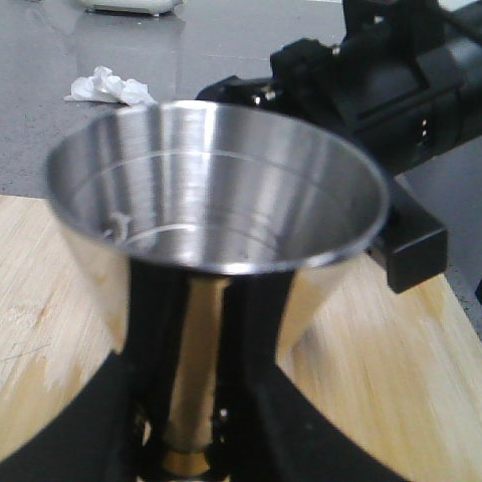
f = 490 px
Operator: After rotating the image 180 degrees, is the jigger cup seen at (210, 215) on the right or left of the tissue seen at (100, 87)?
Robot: left
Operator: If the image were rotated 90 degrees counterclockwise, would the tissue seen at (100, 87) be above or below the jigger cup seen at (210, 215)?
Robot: below
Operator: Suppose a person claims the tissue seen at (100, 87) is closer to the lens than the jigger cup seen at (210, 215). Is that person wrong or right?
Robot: wrong
